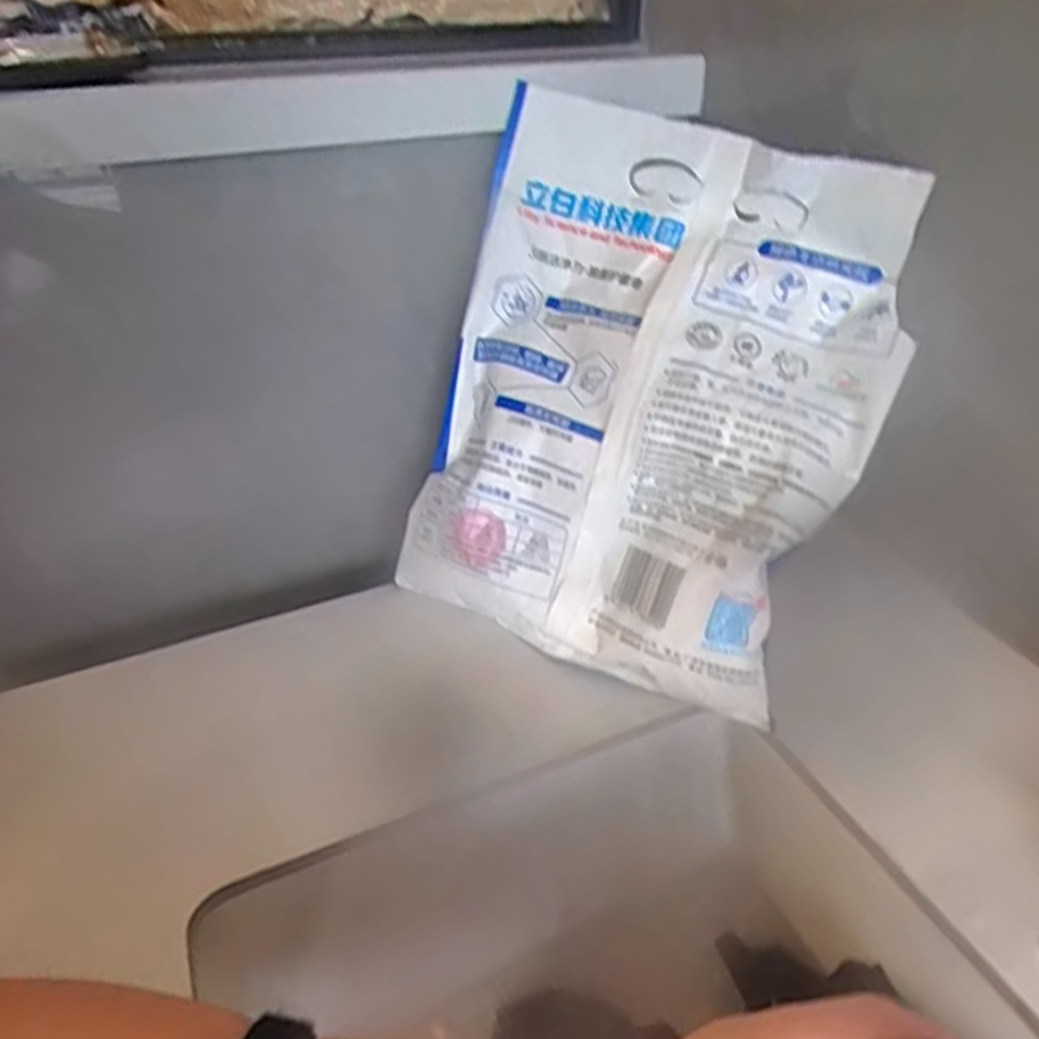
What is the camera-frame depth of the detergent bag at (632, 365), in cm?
47.3
